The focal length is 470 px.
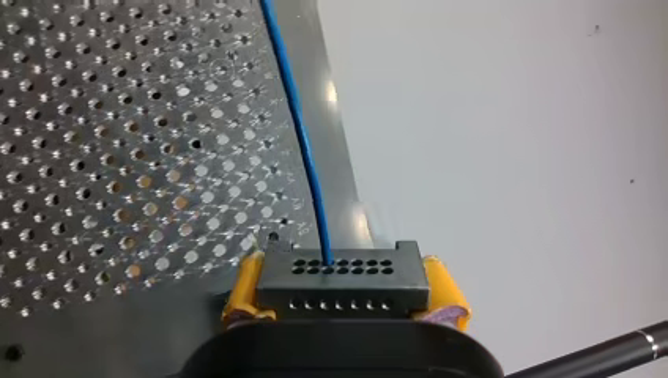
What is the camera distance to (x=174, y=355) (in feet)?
1.107

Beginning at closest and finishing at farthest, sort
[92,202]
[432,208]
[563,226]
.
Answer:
1. [92,202]
2. [432,208]
3. [563,226]

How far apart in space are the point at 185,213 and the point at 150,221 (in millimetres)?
24

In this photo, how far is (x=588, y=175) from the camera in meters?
0.455

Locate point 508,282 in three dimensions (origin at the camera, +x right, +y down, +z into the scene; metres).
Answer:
(0.154, 0.072, 0.427)

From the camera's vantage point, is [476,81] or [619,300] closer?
[476,81]

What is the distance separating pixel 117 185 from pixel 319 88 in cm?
16.3

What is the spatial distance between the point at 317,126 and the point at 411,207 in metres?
0.114

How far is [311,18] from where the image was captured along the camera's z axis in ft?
1.215

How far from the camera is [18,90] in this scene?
0.325 metres

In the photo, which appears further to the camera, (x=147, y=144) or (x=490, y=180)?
(x=490, y=180)

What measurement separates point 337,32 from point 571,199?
26.5 centimetres

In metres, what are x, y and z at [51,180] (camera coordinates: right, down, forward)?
(-0.195, -0.015, 0.327)

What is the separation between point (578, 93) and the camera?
0.455 meters

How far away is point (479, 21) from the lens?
438mm

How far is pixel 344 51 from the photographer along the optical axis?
410mm

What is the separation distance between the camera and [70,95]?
0.332 meters
